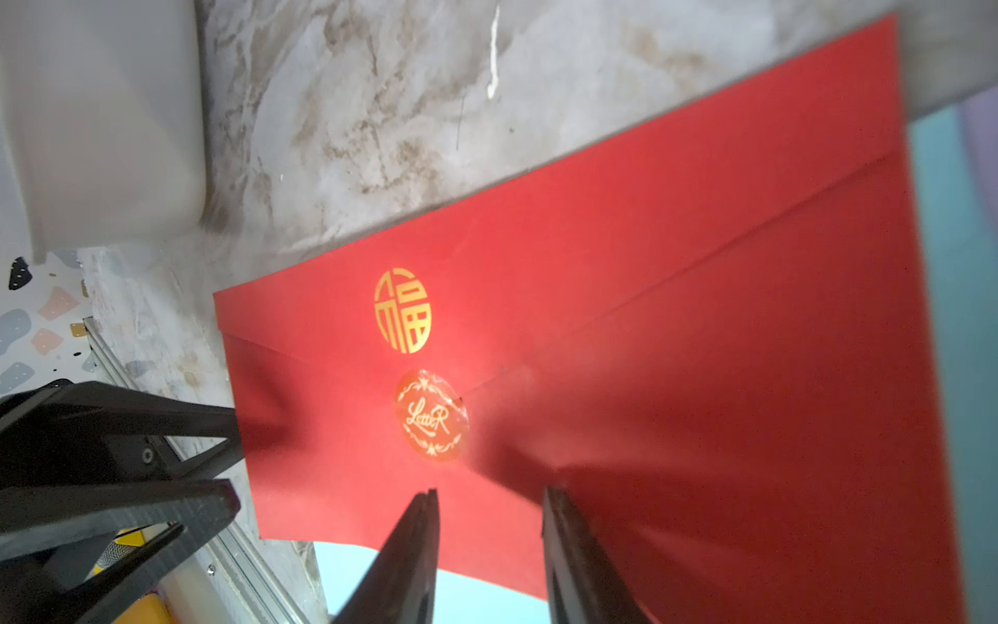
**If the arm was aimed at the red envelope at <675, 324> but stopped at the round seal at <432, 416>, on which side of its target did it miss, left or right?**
left

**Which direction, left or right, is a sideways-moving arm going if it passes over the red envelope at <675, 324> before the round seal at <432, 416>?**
left

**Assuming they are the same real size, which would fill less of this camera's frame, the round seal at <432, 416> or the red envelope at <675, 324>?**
the round seal

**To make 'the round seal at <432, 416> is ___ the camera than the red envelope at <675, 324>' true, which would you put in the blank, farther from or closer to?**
farther from

